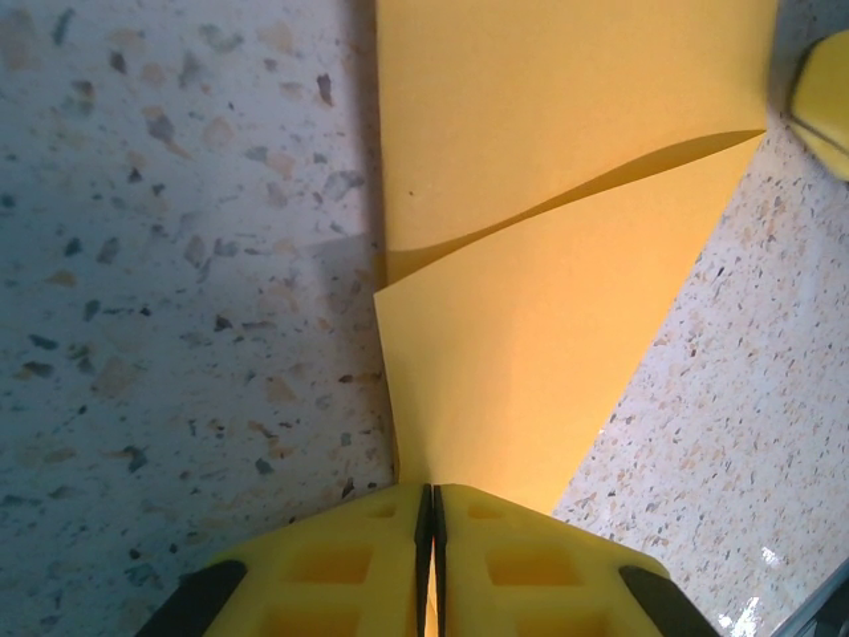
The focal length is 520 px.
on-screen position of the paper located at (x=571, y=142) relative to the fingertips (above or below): above
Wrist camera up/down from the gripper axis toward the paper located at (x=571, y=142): up
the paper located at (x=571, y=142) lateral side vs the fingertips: right
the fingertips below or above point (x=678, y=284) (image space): below
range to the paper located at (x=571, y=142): 8.7 centimeters
